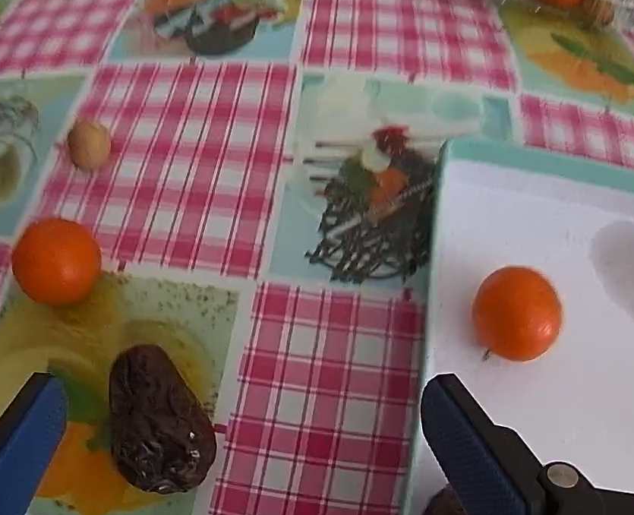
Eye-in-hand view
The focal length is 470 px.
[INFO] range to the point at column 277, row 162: 217 mm
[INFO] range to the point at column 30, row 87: 243 mm
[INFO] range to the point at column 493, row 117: 228 mm
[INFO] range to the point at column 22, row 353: 174 mm
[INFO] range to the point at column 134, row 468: 132 mm
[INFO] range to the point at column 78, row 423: 163 mm
